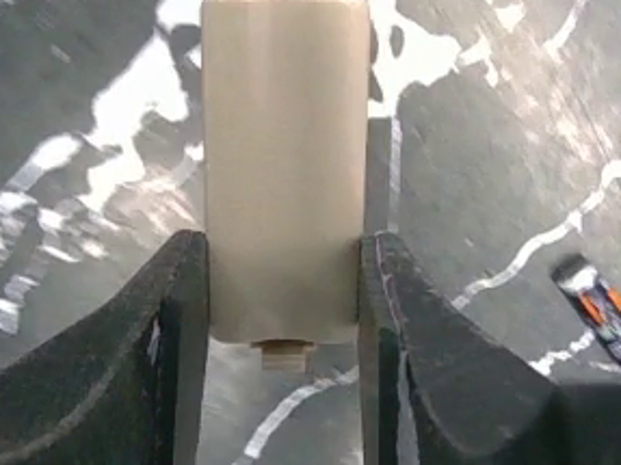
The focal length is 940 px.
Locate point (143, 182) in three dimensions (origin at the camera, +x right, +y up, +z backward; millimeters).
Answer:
(-43, 13, -244)

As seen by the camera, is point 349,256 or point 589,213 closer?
point 349,256

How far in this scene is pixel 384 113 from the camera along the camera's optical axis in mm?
237

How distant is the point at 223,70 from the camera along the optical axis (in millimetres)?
129

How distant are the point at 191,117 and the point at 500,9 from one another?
0.08m

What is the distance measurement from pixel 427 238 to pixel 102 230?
8.4 cm

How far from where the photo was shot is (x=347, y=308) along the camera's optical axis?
0.15 metres

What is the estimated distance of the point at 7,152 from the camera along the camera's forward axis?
0.24 meters

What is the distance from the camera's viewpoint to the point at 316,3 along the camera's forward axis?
125 millimetres

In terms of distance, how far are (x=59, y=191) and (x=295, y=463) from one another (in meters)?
0.10

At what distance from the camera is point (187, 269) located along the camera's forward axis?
12.5cm

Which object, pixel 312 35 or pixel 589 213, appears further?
pixel 589 213

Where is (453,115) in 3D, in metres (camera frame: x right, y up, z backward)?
(0.036, 0.030, -0.237)

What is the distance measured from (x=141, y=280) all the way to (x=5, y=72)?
139mm

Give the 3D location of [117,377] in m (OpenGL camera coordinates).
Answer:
(-0.018, -0.013, -0.088)

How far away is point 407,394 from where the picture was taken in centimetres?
8.5

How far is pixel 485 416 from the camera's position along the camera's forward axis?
0.08 m

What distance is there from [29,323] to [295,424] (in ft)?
0.25

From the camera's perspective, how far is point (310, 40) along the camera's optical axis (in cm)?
12.7
